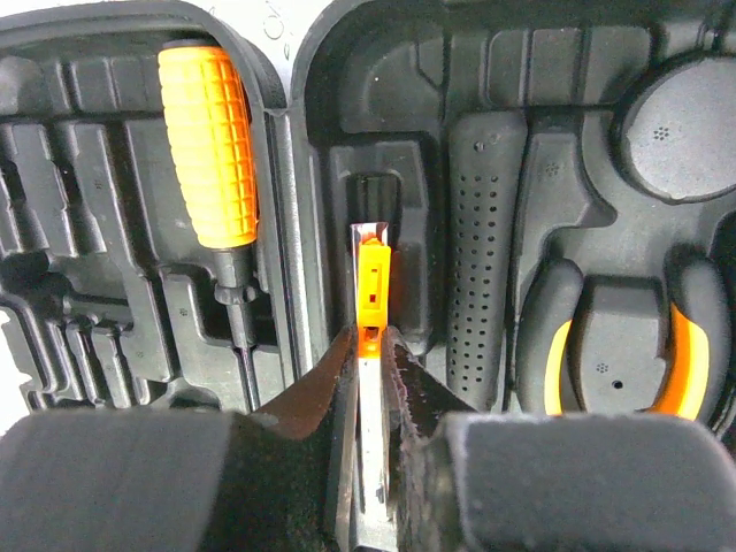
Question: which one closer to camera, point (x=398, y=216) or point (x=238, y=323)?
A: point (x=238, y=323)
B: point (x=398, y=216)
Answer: B

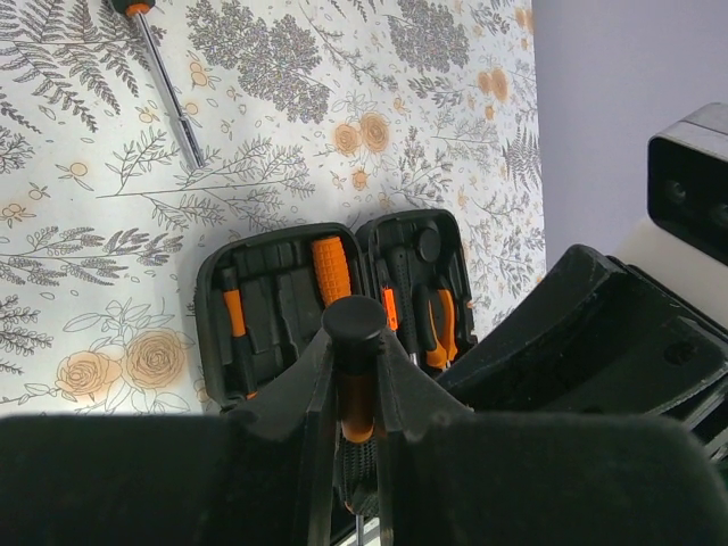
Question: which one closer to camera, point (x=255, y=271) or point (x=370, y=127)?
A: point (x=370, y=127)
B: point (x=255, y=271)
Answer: B

